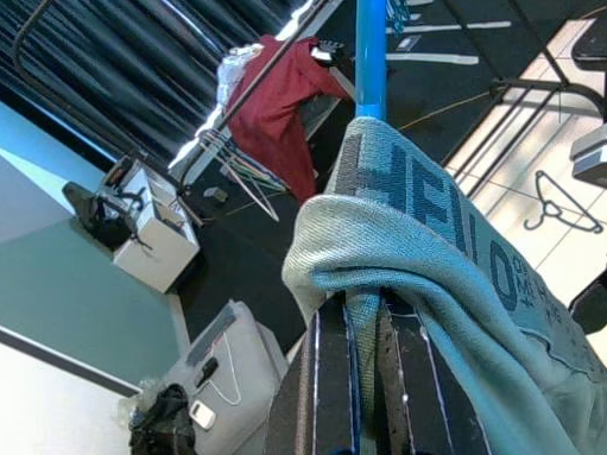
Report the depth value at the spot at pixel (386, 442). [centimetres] ~7.7 cm
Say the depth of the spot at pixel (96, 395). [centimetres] ~151.0 cm
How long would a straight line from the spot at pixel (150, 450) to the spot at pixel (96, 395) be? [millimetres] ~358 mm
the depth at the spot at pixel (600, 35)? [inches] ~41.8 in
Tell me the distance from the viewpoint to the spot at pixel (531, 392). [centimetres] ~12.3 cm
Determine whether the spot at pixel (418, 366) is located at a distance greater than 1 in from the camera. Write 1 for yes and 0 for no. 1
